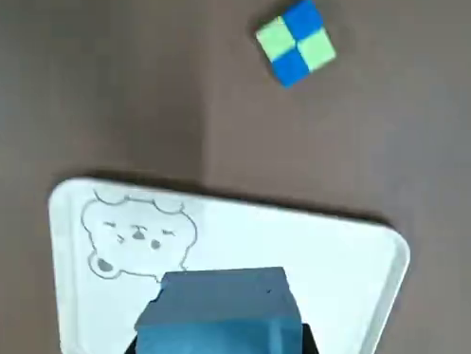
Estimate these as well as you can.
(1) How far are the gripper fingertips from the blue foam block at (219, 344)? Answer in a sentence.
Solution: The gap between the jaw tips and the blue foam block at (219, 344) is about 3.7 cm.
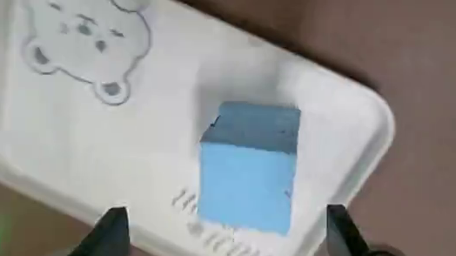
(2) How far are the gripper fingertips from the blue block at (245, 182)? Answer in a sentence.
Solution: The gap between the jaw tips and the blue block at (245, 182) is about 5.5 cm.
